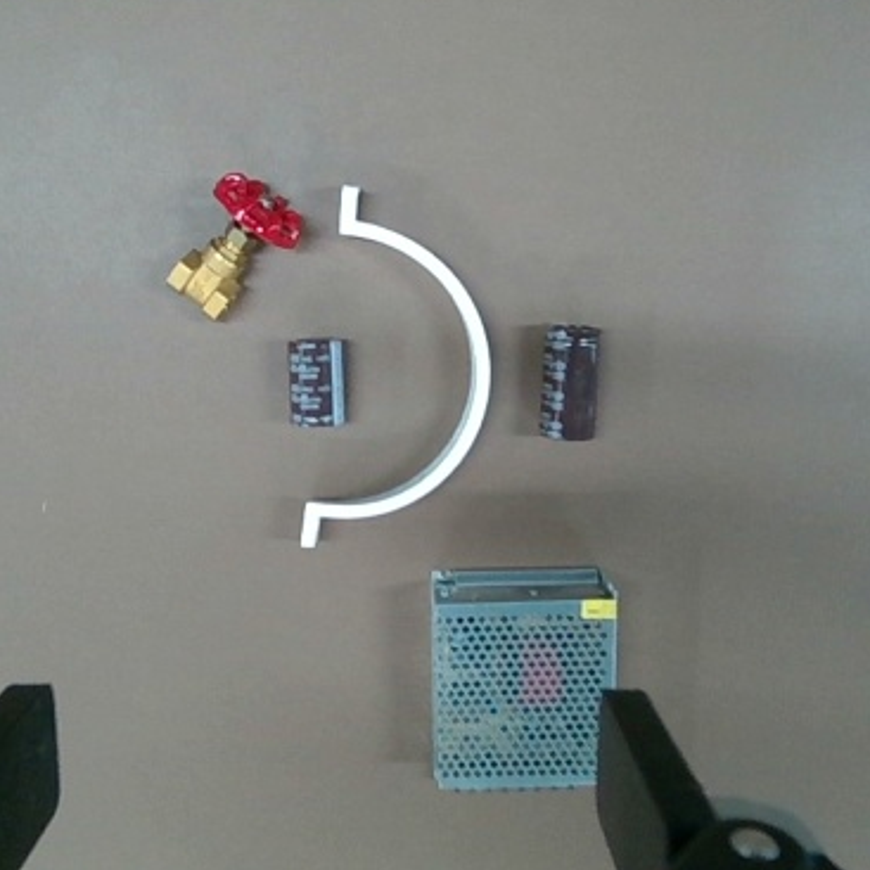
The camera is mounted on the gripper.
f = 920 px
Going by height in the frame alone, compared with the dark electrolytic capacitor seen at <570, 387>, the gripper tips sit lower.
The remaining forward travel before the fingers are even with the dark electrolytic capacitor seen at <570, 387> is 0.334m.
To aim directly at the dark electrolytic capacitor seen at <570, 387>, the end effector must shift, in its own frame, up.
